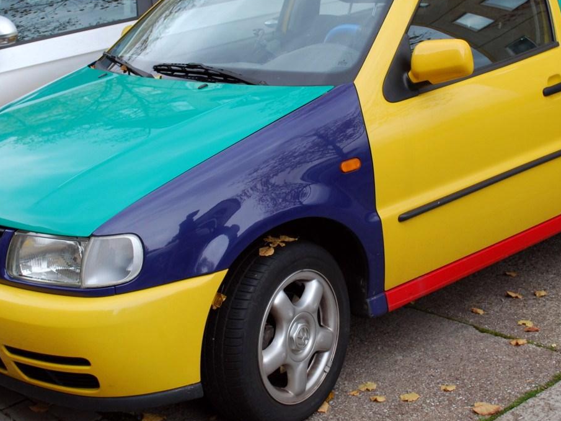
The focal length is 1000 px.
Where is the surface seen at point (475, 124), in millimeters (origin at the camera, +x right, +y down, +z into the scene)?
(804, -356, 4124)

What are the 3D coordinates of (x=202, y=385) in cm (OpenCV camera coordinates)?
(-27, 60, 349)

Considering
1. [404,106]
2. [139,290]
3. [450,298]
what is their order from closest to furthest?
[139,290] → [404,106] → [450,298]

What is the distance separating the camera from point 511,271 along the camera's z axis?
515cm

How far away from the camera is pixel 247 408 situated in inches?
139

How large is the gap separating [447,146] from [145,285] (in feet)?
4.75

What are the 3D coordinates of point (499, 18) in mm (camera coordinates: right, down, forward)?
(968, -847, 4383)

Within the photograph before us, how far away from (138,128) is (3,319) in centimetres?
87

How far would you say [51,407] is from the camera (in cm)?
405

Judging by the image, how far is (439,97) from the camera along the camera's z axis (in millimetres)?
3999

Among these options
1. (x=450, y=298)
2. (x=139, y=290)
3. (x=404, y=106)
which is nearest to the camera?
(x=139, y=290)

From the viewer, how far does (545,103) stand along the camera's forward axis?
442 centimetres

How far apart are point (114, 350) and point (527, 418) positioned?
152cm

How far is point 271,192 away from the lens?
11.5ft

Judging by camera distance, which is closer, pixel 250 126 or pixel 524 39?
pixel 250 126

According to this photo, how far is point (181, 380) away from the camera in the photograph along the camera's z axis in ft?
11.1

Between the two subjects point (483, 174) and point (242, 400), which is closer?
point (242, 400)

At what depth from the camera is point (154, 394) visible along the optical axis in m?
3.36

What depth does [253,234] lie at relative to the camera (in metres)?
3.42

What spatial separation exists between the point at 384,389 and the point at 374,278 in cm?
47

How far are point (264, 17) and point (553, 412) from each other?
81.4 inches

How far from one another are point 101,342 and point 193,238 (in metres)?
0.44

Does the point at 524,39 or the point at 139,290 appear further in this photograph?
the point at 524,39
